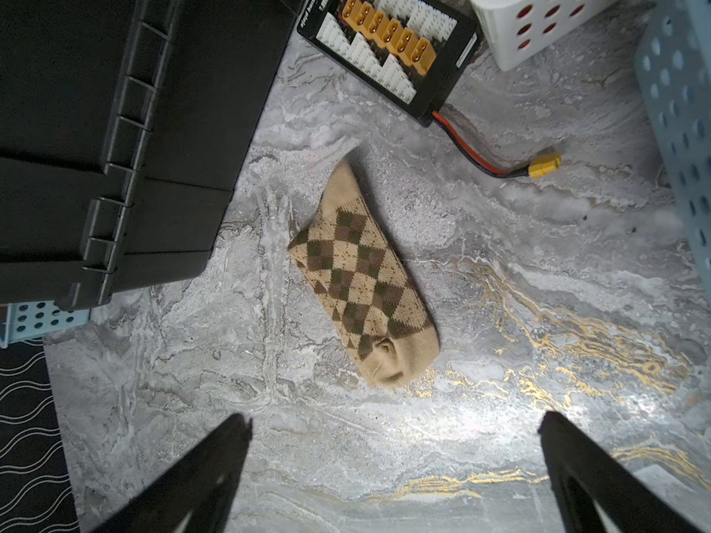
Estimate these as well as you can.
How far left/right must the TCP travel to sit in line with the connector board at pixel x=391, y=50?
=> 8 mm left
Would moving the gripper 100 mm in its pointing direction leave it still before the connector board at pixel x=391, y=50? (Y/N)
=> Y
